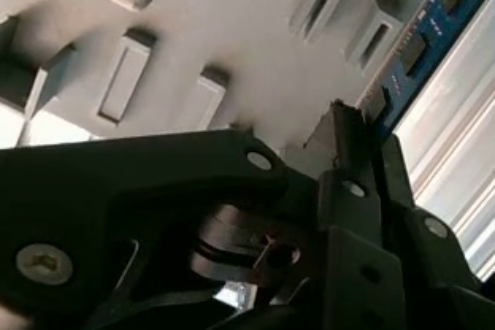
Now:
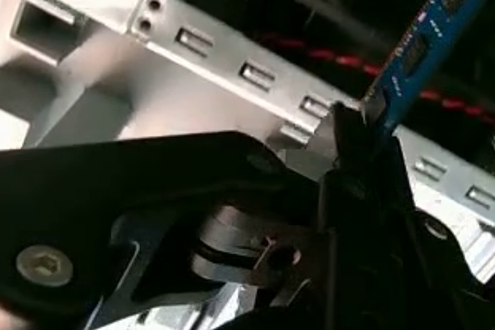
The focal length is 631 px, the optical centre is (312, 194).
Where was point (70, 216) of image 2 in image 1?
on the gripper
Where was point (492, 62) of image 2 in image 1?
out of view
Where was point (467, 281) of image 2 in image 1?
on the gripper
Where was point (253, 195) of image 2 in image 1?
on the gripper
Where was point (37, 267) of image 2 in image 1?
on the gripper
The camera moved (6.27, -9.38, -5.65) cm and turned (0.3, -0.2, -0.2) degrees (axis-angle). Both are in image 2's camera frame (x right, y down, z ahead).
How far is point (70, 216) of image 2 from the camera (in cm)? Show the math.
Same point in image 1: it moves with the camera, so can't triangulate
Estimated depth ≈ 8.4 cm
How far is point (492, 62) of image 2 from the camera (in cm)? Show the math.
Same point in image 1: out of view, so can't triangulate
Estimated depth ≈ 35.6 cm
